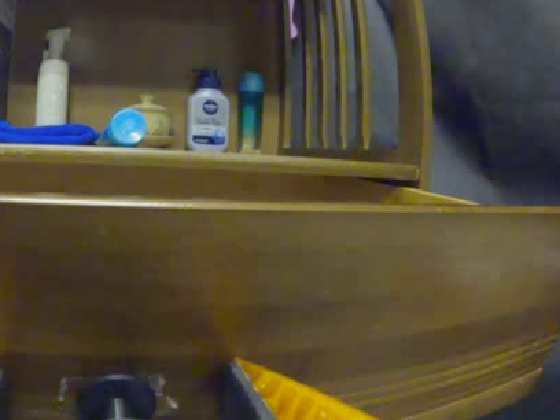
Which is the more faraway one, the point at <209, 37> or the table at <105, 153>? point at <209, 37>
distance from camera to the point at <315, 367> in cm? 16.2
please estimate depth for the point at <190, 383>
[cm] 14.3
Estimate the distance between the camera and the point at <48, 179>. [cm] 29.3
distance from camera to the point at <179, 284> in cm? 13.1
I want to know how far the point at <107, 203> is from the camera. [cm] 11.6
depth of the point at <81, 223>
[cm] 11.4
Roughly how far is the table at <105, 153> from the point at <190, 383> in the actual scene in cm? 20.9
